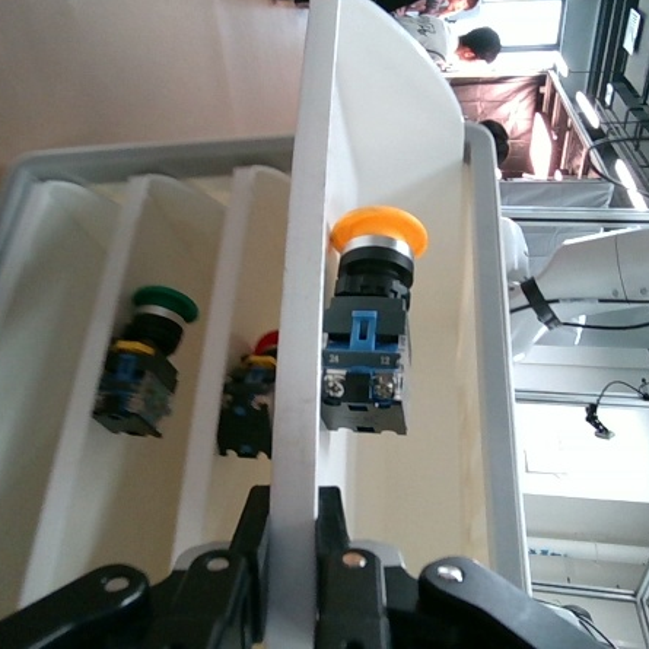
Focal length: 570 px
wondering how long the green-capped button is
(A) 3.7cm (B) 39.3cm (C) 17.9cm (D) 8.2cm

(D)

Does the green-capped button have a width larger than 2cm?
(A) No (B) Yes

(B)

